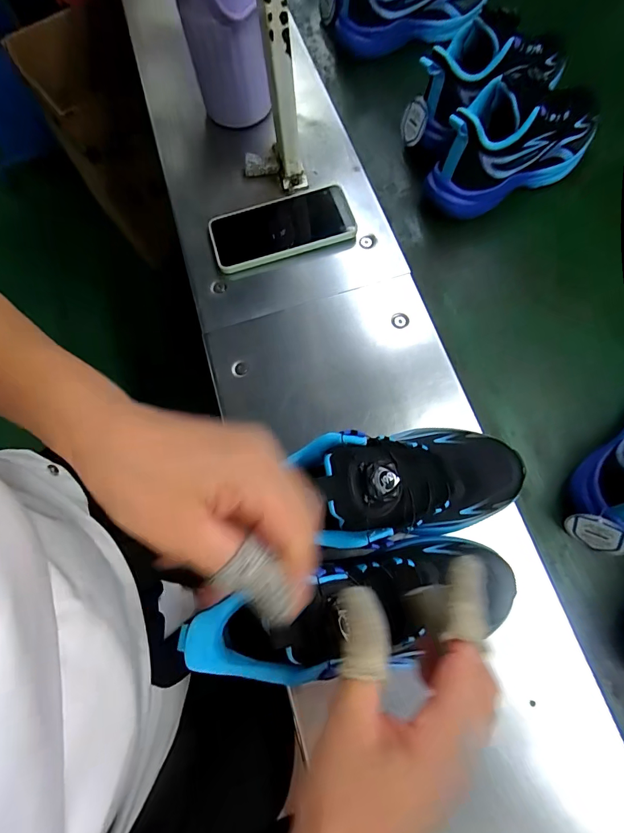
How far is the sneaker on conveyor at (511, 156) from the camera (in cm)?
45.6
